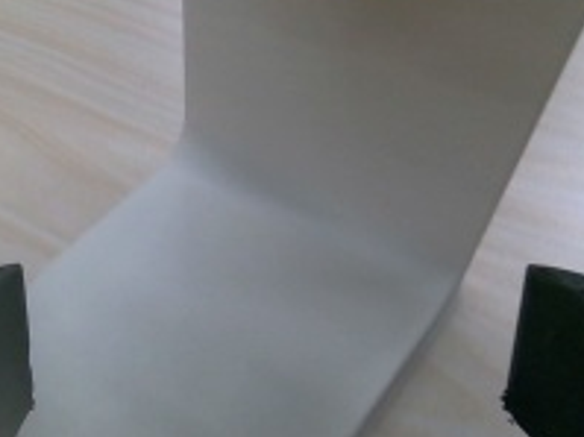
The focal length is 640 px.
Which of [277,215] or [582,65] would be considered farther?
[582,65]

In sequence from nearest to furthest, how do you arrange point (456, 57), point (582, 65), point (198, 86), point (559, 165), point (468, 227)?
point (456, 57) < point (468, 227) < point (198, 86) < point (559, 165) < point (582, 65)

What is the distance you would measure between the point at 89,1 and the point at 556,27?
0.790 feet

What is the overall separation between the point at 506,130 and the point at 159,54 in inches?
6.89

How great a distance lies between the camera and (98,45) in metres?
0.29

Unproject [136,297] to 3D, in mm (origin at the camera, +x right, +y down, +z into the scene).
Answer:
(-46, 23, 181)

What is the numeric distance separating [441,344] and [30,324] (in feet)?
0.39

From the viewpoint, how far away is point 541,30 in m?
0.14

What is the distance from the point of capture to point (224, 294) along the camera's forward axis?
185 mm

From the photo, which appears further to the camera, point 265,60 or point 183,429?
point 265,60

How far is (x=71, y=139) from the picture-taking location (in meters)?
0.24

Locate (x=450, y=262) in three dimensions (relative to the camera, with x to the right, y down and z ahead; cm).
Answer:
(4.5, 1.3, 19.2)

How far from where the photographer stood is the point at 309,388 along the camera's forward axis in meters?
0.17

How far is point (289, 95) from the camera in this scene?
0.19 metres

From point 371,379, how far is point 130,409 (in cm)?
6.4

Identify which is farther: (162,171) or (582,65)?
(582,65)

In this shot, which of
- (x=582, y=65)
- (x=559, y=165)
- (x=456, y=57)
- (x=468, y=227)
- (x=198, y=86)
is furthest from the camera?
(x=582, y=65)

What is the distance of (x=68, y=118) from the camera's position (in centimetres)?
25.0

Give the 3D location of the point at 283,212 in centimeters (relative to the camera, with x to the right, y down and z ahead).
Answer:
(-0.3, -0.2, 20.7)

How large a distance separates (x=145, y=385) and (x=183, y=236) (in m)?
0.05

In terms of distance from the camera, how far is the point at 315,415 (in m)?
0.16

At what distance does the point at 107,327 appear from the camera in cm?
17.4

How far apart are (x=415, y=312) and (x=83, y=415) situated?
0.10m
